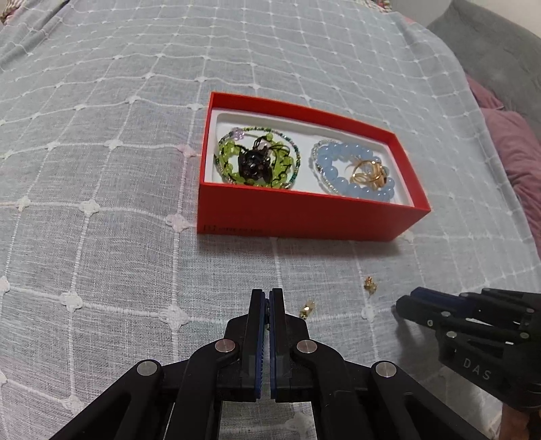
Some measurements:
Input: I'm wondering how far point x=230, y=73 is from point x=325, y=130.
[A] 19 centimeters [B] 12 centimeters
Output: A
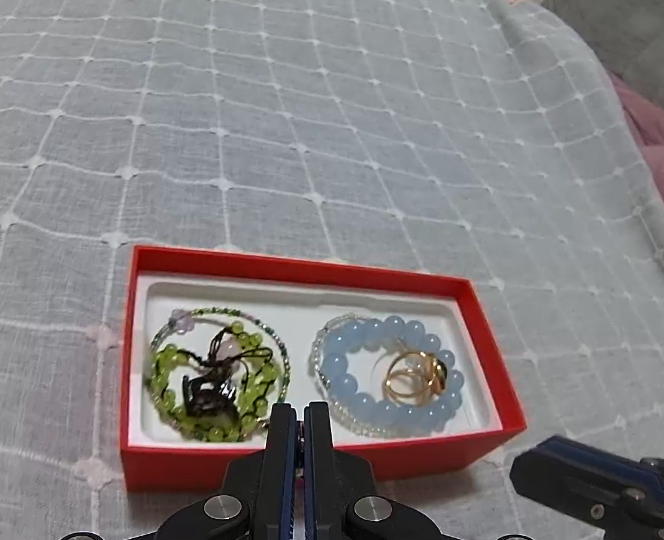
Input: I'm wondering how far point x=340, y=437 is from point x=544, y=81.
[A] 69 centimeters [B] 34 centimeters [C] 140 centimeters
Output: A
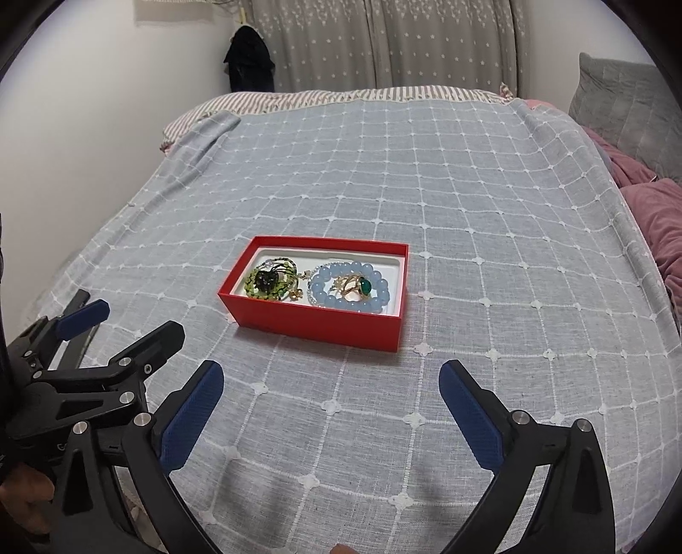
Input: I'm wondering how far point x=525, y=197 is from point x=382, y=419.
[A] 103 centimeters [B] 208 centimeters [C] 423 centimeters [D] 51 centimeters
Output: D
